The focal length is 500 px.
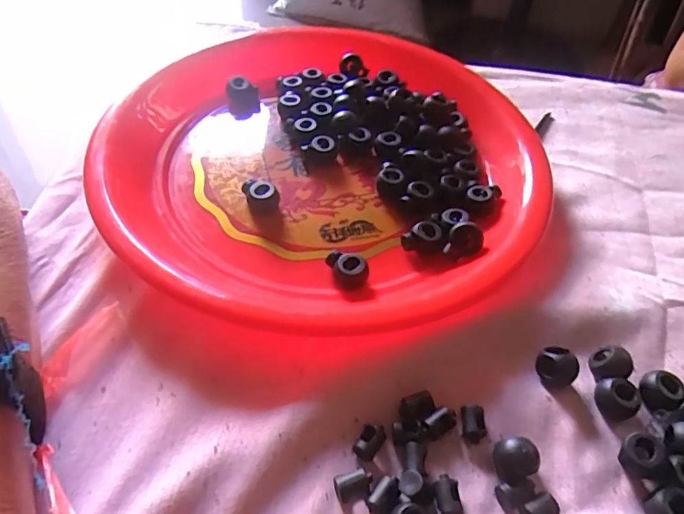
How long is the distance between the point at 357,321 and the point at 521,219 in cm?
11.3

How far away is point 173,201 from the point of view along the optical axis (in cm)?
28.4

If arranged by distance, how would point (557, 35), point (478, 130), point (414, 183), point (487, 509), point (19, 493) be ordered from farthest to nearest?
point (557, 35) > point (478, 130) > point (414, 183) > point (487, 509) > point (19, 493)

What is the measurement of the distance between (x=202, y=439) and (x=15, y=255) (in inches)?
4.34

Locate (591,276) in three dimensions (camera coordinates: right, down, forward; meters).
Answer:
(0.132, 0.010, 0.264)

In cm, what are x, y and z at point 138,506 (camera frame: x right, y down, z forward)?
(-7.6, 9.2, 18.5)

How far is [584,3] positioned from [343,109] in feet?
4.204

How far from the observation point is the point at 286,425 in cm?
20.5

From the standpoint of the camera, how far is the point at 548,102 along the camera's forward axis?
0.372 meters

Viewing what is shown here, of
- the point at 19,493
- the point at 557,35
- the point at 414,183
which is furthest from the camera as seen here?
the point at 557,35

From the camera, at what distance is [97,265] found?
0.257m

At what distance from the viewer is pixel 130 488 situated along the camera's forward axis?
190mm

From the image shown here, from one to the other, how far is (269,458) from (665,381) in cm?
17.7

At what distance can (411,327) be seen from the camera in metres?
0.221

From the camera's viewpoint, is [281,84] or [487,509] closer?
[487,509]

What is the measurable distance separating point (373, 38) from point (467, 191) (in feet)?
0.501

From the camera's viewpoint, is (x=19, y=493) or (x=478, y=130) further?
(x=478, y=130)

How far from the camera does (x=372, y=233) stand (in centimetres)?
28.0

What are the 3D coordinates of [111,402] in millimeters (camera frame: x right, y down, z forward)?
(-98, 62, 213)

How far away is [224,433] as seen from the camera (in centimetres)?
20.4

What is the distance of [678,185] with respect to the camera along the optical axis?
0.328 metres

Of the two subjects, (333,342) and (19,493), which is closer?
(19,493)

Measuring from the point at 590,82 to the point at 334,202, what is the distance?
0.242 metres
